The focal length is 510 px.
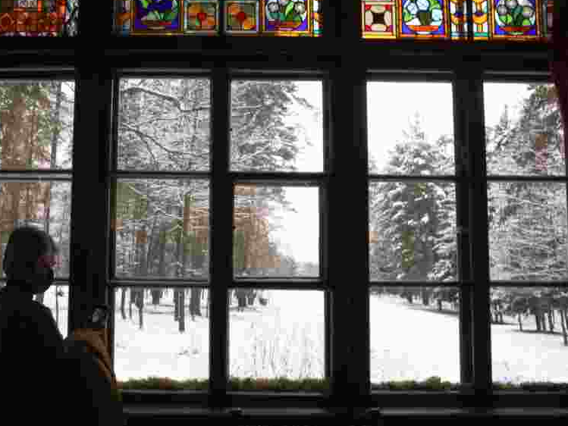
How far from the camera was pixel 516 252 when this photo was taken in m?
2.72

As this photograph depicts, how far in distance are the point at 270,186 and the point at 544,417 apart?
1713 millimetres

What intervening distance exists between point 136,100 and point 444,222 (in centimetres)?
173

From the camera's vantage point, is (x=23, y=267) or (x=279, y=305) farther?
(x=279, y=305)

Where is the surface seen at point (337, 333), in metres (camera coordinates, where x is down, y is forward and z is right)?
(0.60, 2.59, 0.26)

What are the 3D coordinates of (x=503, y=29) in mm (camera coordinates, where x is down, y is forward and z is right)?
(-977, 2773, 1169)

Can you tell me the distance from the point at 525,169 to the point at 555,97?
428 millimetres

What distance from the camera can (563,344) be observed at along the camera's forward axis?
2.73 metres

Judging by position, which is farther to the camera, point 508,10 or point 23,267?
point 508,10

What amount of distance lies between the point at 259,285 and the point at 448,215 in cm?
105

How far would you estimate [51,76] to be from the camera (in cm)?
264

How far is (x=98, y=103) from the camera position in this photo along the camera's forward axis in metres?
2.56

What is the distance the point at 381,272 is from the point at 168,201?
3.79ft

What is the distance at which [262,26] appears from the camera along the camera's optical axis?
2.67 m

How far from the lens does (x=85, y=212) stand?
2.51 meters

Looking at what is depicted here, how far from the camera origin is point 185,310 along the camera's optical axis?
259cm

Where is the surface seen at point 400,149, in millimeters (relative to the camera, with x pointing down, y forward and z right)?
(-333, 2719, 611)

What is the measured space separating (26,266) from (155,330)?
1096mm

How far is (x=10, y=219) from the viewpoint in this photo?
8.44ft

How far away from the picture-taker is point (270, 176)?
8.59 feet
